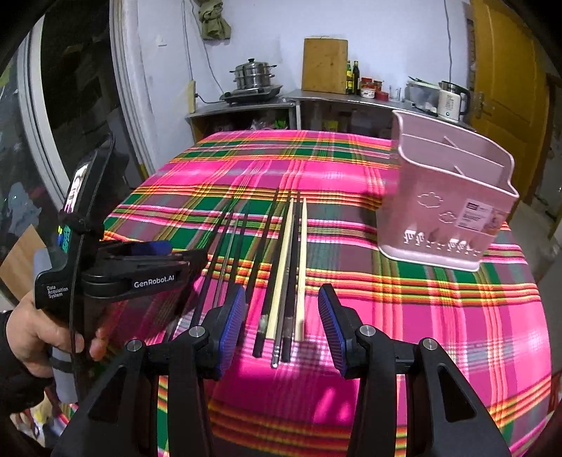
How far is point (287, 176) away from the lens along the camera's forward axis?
1.146 ft

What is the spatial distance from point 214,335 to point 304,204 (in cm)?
23.6

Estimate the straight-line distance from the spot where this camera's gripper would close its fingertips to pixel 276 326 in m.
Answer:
0.06

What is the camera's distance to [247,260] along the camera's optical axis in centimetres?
23.1

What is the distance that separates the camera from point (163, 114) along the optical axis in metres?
1.02

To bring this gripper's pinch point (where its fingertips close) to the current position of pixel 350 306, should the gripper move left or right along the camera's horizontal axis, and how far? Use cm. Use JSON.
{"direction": "right", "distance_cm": 6.2}

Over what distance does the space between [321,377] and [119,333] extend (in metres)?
0.20

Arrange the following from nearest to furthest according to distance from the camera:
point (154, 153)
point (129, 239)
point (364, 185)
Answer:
point (129, 239), point (364, 185), point (154, 153)

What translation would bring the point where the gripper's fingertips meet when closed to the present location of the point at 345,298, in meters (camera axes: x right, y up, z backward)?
(0.058, -0.020, -0.056)

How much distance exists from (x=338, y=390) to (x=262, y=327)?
0.272 feet

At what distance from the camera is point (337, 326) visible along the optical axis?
0.266ft

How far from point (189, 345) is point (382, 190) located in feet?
1.10

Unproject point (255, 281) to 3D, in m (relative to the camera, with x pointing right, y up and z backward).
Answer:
(-0.024, -0.044, -0.210)

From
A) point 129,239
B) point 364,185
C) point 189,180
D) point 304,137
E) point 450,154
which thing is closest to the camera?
point 450,154

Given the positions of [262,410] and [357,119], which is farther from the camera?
[357,119]

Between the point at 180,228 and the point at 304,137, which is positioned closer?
the point at 180,228

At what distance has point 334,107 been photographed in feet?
4.21

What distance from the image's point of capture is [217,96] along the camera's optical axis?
143.3 centimetres

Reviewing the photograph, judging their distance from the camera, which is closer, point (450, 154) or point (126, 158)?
point (126, 158)

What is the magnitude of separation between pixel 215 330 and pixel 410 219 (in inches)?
7.52

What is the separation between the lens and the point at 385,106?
912mm

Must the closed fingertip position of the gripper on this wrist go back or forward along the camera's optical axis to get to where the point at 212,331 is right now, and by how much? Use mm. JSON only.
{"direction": "back", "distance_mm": 52}

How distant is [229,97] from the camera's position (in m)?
1.11

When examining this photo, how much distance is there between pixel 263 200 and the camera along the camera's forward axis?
311mm

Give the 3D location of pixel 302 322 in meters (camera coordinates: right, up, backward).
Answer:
(0.019, -0.072, -0.172)

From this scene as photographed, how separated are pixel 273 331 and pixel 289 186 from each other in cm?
22.7

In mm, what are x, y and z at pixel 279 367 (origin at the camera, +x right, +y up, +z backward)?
(0, -101, -146)
